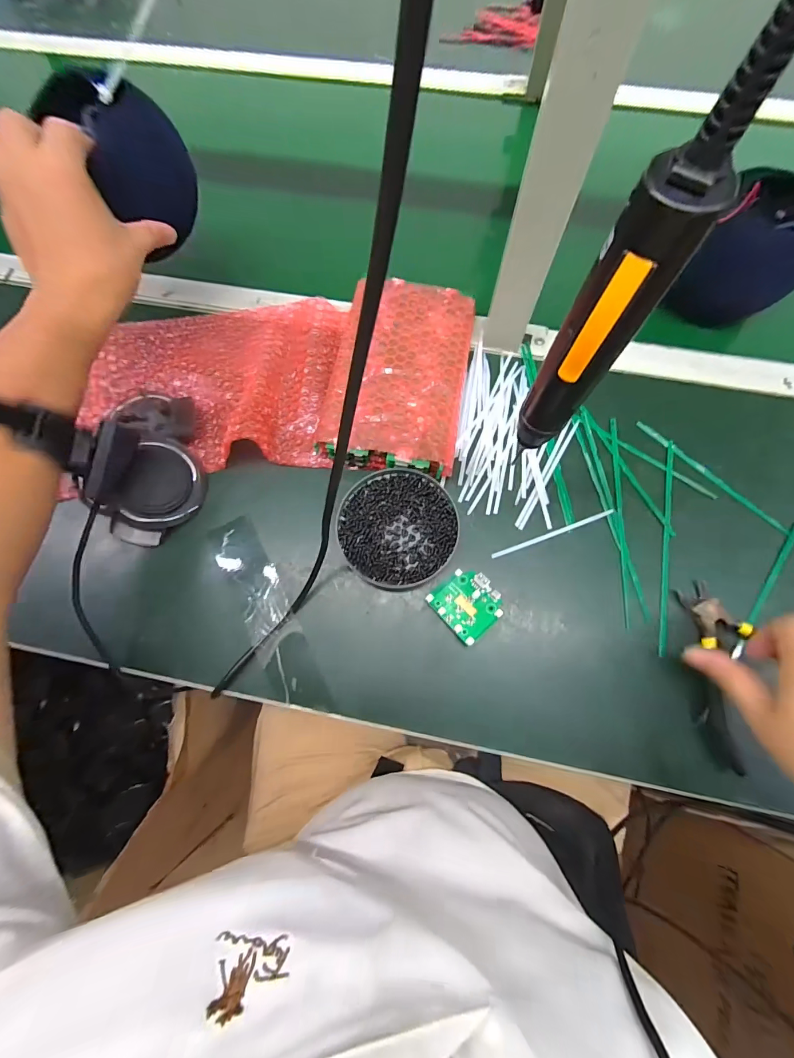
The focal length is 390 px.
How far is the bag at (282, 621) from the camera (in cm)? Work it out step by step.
Endpoints: (232, 521), (228, 689)
Actual span: about 15.7 cm
Span in the image = sqrt((232 - 228)^2 + (689 - 521)^2) = 168 px
Distance from the camera = focal length * actual span / span in the image = 390 * 15.7 / 168 = 36.4 cm
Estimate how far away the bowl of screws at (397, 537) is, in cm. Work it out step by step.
Endpoints: (397, 467), (397, 591)
Actual span: about 11.9 cm
Span in the image = 591 - 467 = 124 px
Distance from the camera = focal length * actual span / span in the image = 390 * 11.9 / 124 = 37.4 cm
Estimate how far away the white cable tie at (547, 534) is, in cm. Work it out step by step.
Endpoints: (491, 557), (614, 511)
Actual span: about 12.6 cm
Span in the image = sqrt((614 - 491)^2 + (557 - 511)^2) = 131 px
Distance from the camera = focal length * actual span / span in the image = 390 * 12.6 / 131 = 37.5 cm
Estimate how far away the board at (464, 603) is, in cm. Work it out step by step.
Endpoints: (444, 580), (488, 630)
Actual span: about 6.1 cm
Span in the image = sqrt((488 - 444)^2 + (630 - 580)^2) = 67 px
Distance from the camera = focal length * actual span / span in the image = 390 * 6.1 / 67 = 35.5 cm
